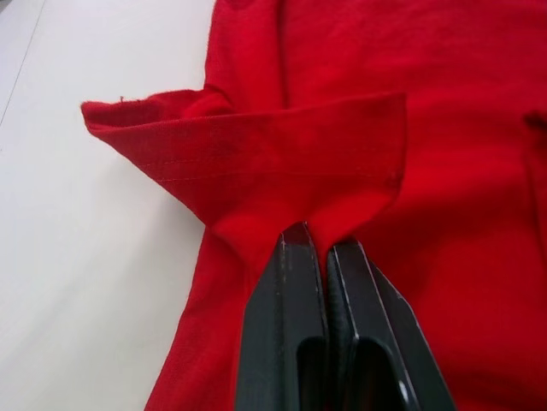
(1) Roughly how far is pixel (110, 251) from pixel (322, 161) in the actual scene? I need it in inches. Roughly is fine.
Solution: Best guess: 5 in.
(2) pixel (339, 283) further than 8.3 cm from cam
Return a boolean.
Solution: false
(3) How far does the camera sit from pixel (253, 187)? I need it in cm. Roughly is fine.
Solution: Close to 10 cm.
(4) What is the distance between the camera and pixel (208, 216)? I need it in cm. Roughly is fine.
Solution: 11 cm.
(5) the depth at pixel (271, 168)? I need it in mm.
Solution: It's 99 mm away.
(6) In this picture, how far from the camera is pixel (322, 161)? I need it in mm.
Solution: About 92 mm from the camera.
